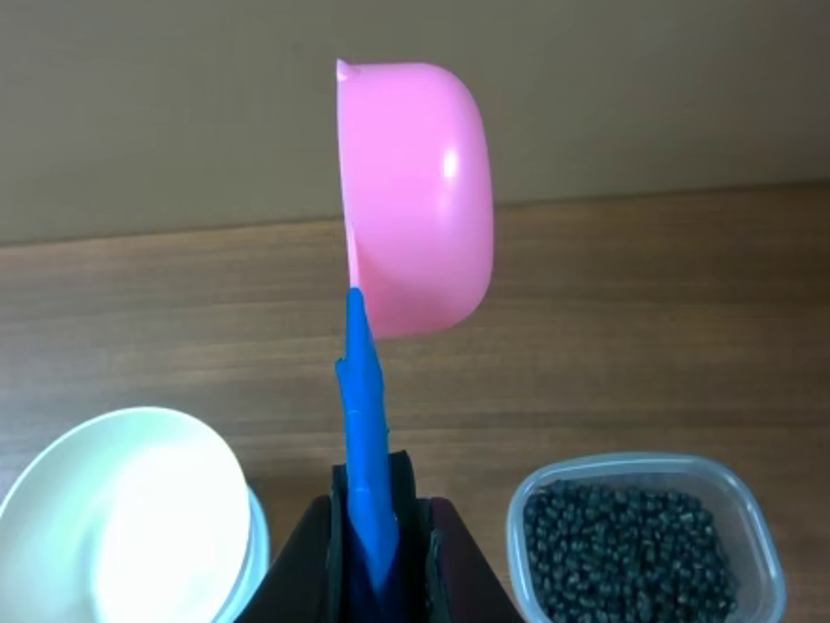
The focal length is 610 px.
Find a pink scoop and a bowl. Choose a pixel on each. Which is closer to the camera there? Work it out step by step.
Pink scoop: pixel (411, 127), depth: about 11.5 cm
Bowl: pixel (689, 475), depth: about 41.2 cm
Compare the depths: 11.5 < 41.2
Closer to the camera: pink scoop
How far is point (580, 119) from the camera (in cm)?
54.3
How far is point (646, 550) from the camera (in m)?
0.41
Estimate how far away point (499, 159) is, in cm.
58.0
